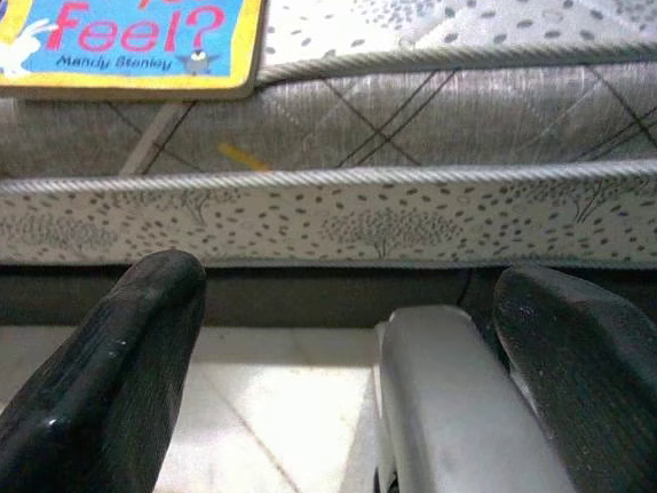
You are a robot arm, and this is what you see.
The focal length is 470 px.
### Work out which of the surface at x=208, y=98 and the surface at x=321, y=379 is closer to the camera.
the surface at x=208, y=98

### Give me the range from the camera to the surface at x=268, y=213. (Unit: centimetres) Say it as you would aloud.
thirty-six centimetres

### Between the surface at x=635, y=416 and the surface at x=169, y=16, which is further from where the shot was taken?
the surface at x=169, y=16

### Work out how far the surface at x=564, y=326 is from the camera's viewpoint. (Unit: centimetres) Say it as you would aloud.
eight centimetres

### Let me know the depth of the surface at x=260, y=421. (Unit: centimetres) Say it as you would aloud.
fifty-nine centimetres

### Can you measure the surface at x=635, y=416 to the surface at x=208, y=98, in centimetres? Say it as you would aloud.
twenty-seven centimetres

